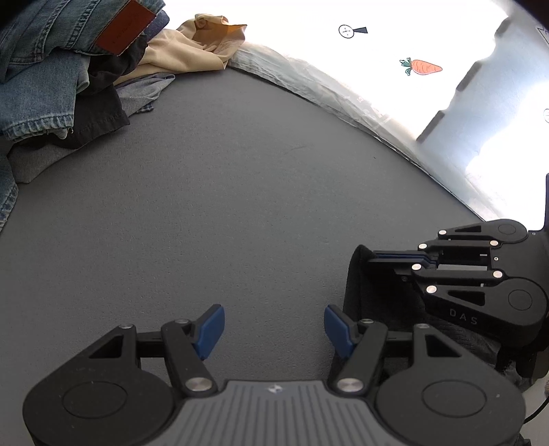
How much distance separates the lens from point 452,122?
1.105ft

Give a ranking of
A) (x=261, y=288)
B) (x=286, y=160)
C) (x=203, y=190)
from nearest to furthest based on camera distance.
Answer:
(x=261, y=288) → (x=203, y=190) → (x=286, y=160)

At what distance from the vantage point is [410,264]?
0.585ft

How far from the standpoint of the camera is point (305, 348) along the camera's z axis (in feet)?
0.66

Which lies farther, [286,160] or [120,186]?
[286,160]

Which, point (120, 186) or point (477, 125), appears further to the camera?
point (477, 125)

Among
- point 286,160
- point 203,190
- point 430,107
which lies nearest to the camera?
point 203,190

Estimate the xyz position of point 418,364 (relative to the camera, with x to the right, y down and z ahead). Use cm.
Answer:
(4.3, 3.5, 6.2)

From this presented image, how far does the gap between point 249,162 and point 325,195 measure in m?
0.10

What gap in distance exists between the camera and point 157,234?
0.21m

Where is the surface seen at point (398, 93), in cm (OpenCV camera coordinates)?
(22.3, -27.8, 35.6)

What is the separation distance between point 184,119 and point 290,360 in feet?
1.03

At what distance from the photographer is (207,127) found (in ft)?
0.98

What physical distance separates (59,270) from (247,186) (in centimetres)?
20.7

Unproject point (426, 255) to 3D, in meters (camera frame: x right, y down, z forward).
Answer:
(0.122, 0.005, 0.179)

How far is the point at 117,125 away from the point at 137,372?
302 mm

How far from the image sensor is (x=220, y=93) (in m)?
0.35

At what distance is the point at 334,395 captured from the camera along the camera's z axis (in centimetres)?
5.6

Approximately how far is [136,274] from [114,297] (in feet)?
0.09

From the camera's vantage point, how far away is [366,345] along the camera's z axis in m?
0.08

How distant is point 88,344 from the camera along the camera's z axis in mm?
148

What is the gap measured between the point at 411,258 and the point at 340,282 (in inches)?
3.08
